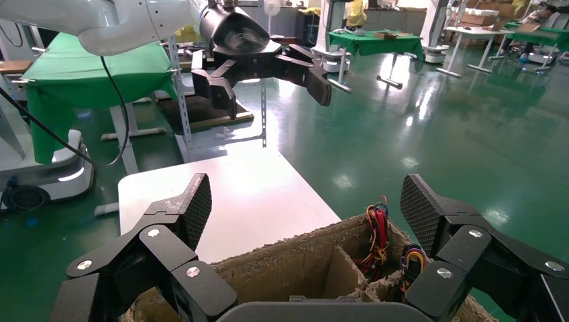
Prompt: Tell me how far into the scene the spot at pixel <37, 307> sits, measured from the camera. Answer in a sentence.
Response: From where the picture was taken, the spot at pixel <37, 307> is about 1.21 m away.

Prompt: dist the spot at pixel <368, 49> to the spot at pixel <37, 307>? Answer in a sentence.
Response: A string stretched from the spot at pixel <368, 49> to the spot at pixel <37, 307> would measure 3.45 m.

Prompt: Is the camera more than 0.3 m away from the spot at pixel <287, 242>? Reply YES or NO.
Response: YES

Prompt: Distance between the spot at pixel <361, 229> and the spot at pixel <287, 242> please
Answer in a sentence.
Response: The distance separating the spot at pixel <361, 229> and the spot at pixel <287, 242> is roughly 0.13 m.

